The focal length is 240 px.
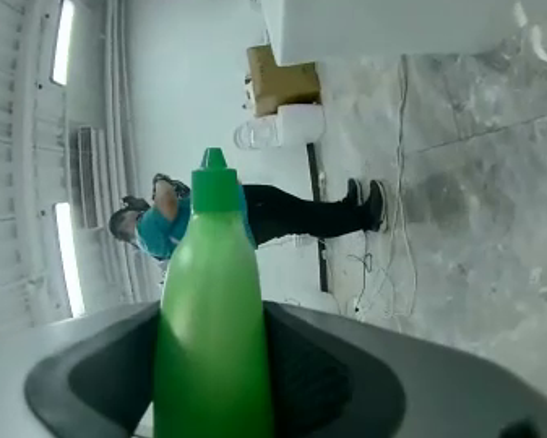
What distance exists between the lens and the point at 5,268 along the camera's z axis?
1.350m

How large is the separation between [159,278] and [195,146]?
1962mm

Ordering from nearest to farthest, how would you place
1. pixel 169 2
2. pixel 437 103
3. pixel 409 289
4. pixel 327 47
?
pixel 327 47
pixel 437 103
pixel 409 289
pixel 169 2

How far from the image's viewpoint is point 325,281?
3230 mm

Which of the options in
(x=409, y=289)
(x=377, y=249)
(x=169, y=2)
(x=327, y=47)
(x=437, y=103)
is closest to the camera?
(x=327, y=47)

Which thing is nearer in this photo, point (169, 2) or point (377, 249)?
point (377, 249)

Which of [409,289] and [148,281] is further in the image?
[148,281]

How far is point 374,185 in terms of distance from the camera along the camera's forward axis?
1.438 m

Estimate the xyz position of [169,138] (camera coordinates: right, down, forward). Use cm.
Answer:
(-139.2, -109.0, 300.0)

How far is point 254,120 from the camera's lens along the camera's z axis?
2710 mm

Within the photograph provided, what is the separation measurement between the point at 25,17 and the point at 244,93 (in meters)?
2.832

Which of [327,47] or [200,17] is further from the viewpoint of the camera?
[200,17]

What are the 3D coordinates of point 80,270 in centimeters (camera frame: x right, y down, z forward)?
(-223.5, 69.2, 233.8)

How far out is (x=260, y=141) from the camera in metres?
2.774

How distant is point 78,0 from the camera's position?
1903 mm

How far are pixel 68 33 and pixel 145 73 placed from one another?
4.294 ft

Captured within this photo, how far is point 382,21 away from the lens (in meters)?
0.364

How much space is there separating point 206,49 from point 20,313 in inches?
152.76

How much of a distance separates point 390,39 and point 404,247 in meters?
1.016

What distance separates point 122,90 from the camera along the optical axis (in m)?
2.794

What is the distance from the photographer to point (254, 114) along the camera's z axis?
2740 mm

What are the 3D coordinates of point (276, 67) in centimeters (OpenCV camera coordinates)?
(8.8, -147.4, 215.6)

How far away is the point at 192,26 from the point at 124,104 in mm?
1561
